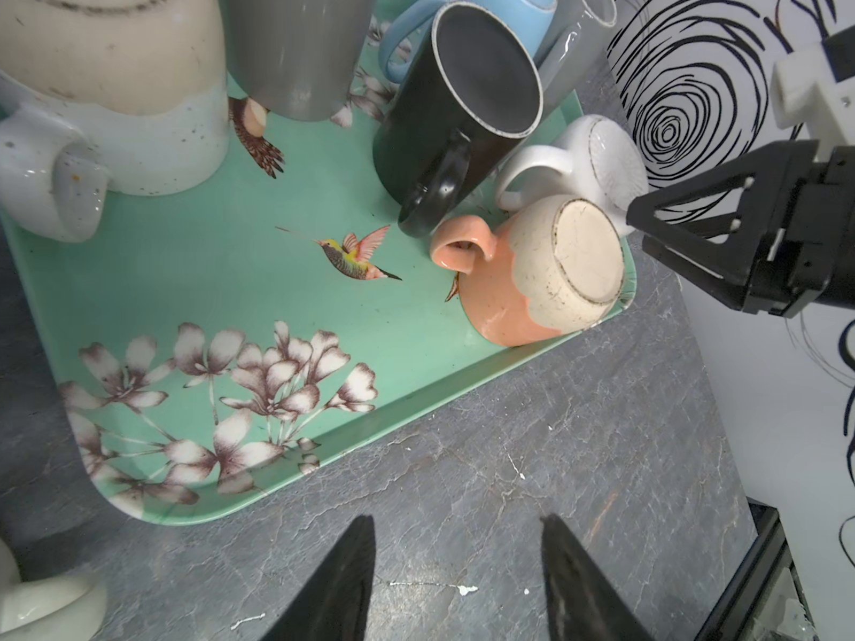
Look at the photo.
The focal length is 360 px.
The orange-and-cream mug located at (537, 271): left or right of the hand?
right
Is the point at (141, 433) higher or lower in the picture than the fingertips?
higher
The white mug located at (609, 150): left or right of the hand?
right
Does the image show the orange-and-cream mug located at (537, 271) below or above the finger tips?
above
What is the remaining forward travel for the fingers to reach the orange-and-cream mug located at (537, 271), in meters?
around 0.146m
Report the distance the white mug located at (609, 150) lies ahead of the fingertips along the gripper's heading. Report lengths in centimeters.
around 23.7cm
